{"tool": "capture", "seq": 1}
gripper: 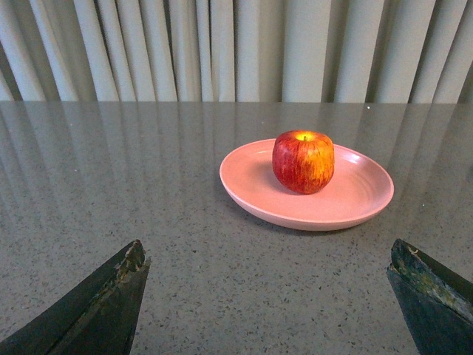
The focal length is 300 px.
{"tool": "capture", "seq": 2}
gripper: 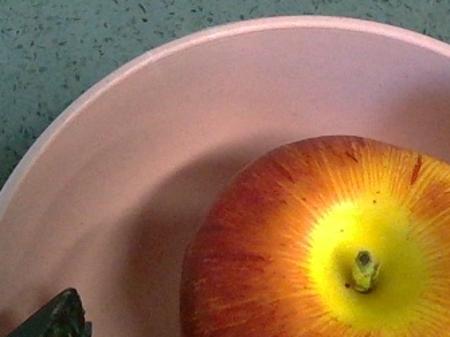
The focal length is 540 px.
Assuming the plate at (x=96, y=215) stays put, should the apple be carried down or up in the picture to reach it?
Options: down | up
up
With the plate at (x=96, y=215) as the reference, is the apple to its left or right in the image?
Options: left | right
right
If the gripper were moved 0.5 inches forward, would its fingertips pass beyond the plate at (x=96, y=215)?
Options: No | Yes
No
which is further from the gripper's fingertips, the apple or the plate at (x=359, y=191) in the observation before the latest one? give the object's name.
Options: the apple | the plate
the plate
